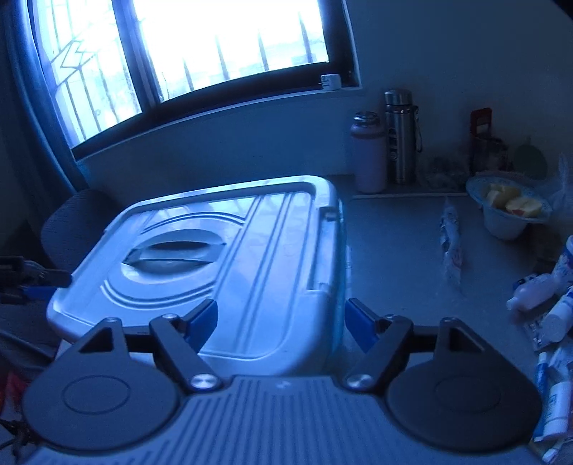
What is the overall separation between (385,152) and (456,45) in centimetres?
35.7

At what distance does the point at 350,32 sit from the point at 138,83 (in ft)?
2.406

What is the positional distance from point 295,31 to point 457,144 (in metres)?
0.580

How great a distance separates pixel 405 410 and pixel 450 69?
71.7cm

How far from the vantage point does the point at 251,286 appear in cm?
17.8

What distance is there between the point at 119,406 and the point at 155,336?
36mm

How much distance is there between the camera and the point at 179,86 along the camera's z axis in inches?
32.23

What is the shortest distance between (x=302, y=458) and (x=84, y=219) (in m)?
1.122

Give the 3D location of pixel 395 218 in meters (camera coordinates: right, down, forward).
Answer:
(0.234, -0.046, 0.522)

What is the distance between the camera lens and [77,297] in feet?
0.711

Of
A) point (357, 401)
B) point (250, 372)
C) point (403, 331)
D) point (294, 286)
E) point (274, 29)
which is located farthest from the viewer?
point (274, 29)

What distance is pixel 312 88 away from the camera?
2.197ft

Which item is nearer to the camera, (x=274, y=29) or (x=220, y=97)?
(x=274, y=29)

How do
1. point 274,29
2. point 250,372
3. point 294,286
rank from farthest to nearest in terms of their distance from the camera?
point 274,29 > point 294,286 > point 250,372

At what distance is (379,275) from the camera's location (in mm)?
413

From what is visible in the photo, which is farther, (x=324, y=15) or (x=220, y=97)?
(x=220, y=97)

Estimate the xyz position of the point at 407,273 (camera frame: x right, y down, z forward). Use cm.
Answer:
(20.2, 5.4, 40.1)

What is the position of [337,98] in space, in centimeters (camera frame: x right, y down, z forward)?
(13.7, -35.7, 60.0)

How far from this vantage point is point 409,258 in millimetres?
425

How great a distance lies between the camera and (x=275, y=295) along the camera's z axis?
16.8 centimetres

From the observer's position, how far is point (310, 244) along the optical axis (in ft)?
0.674

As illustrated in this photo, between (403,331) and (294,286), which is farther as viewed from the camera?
(294,286)

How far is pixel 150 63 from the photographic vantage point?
744mm
